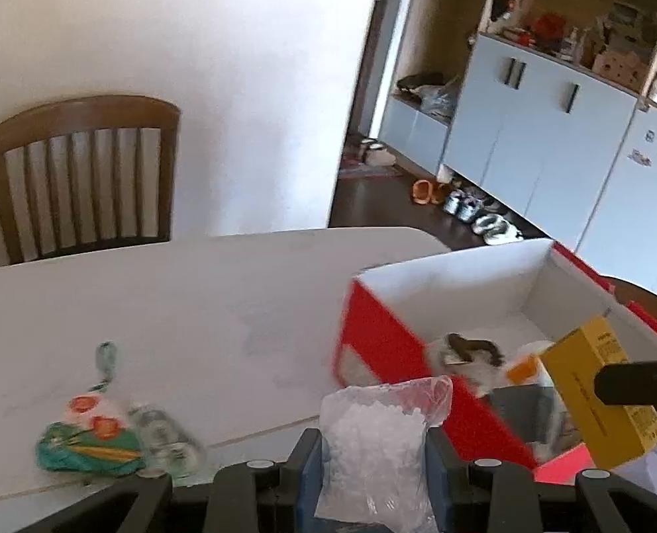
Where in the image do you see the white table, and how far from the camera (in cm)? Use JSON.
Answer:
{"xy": [46, 332], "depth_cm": 43.2}

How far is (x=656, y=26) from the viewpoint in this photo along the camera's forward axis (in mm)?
1784

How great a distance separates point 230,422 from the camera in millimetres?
387

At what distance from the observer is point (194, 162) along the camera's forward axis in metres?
1.27

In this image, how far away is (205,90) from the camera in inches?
46.01

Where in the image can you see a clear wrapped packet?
(167, 436)

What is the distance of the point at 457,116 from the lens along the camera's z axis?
2.61 meters

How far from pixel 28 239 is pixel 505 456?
1152mm

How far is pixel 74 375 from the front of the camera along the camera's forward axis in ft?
1.30

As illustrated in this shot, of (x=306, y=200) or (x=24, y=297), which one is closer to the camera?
(x=24, y=297)

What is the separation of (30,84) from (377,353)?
1.03m

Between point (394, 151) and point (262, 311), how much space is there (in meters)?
2.78

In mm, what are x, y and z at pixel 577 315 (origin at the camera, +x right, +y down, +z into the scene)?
(282, 51, 512)

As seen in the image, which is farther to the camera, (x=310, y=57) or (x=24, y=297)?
(x=310, y=57)

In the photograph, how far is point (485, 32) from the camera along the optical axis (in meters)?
2.35

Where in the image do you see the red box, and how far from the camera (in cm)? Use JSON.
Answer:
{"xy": [378, 332], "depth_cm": 37.7}

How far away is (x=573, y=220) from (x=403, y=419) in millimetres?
2228

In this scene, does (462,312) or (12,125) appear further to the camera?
(12,125)

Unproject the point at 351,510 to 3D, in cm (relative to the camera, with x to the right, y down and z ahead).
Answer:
(0.6, 7.1, 13.2)

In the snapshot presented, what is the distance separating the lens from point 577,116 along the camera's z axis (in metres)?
1.96
